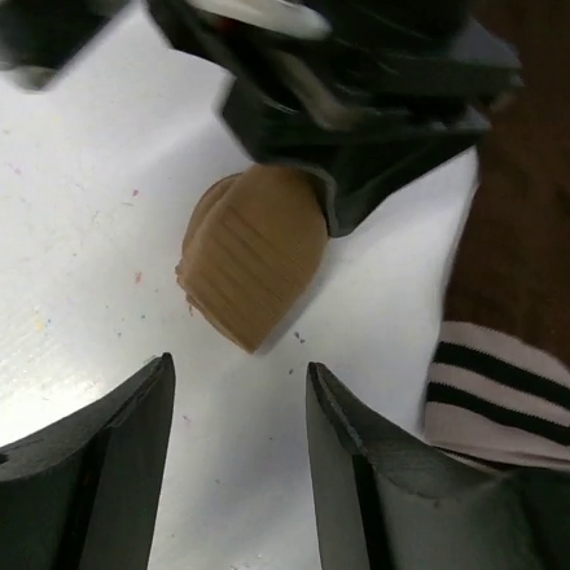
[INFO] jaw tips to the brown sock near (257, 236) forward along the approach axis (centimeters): 6.4
